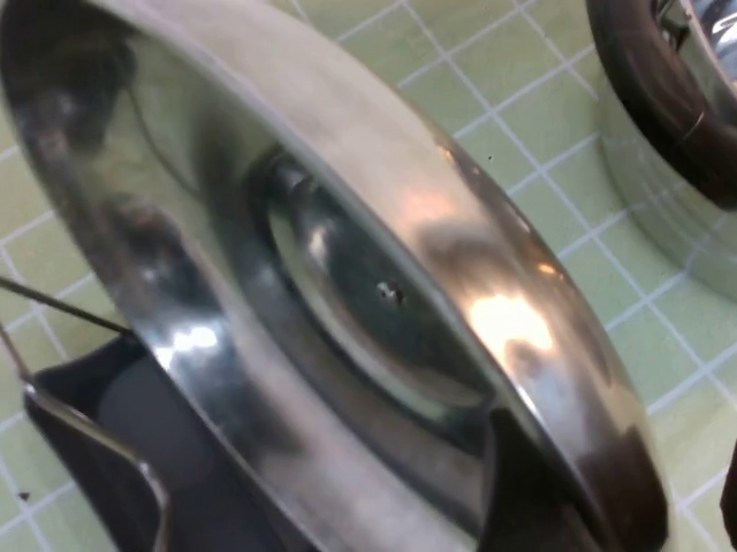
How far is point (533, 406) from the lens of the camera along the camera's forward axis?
8.5 cm

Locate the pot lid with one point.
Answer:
(344, 289)

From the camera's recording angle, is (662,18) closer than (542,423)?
No

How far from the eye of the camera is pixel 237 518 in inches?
12.97

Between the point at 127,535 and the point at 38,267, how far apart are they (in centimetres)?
14.9

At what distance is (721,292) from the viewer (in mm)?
354

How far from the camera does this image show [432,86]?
39.5 cm

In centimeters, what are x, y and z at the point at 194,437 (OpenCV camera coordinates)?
(-8.3, 7.4, 34.1)

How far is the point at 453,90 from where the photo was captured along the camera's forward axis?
39.3 centimetres

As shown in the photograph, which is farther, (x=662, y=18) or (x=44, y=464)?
(x=44, y=464)

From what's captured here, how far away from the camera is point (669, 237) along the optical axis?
0.35 m

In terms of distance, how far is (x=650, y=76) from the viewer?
0.29 metres

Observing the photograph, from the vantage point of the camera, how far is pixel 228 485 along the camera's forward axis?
334mm

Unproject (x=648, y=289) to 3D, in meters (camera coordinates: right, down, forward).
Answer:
(0.145, 0.002, 0.357)

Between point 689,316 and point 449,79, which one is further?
point 449,79

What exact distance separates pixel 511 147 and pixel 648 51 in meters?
0.10

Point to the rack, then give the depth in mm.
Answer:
[103,449], 325 mm

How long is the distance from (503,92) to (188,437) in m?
0.25

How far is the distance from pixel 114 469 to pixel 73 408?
0.111 feet
